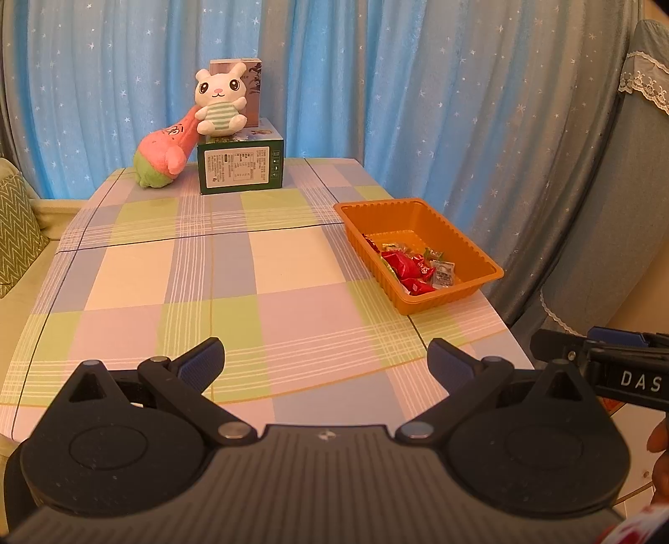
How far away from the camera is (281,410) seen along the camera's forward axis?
33.1 cm

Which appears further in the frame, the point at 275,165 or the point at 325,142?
the point at 325,142

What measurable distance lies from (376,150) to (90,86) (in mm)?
1148

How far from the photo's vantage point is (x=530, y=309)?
1.224 meters

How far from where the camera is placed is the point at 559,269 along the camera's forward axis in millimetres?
1071

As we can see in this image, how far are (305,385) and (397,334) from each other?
0.513 ft

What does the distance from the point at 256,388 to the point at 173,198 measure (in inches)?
20.86

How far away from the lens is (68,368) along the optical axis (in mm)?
306

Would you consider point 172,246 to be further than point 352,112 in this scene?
No

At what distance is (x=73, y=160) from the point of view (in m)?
0.987

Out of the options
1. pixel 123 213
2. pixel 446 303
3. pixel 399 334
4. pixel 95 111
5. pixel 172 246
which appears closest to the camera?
pixel 399 334

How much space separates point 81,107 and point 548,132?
180.9 cm

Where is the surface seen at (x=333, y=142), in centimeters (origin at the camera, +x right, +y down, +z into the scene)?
(2.7, -42.6, 103.3)

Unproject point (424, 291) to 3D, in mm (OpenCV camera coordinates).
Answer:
(155, 42, 475)

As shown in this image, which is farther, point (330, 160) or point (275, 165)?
point (330, 160)

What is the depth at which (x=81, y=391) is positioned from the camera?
6.7 cm

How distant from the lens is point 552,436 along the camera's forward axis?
0.154 feet

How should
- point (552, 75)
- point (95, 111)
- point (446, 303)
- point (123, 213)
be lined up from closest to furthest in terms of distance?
1. point (446, 303)
2. point (123, 213)
3. point (552, 75)
4. point (95, 111)

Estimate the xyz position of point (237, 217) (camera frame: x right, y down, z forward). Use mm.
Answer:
(-186, -99, 636)

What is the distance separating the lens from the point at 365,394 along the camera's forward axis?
358 millimetres

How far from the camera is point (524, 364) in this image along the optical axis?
0.397 m

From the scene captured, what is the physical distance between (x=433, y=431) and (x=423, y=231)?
620 mm

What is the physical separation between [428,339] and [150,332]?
403 mm
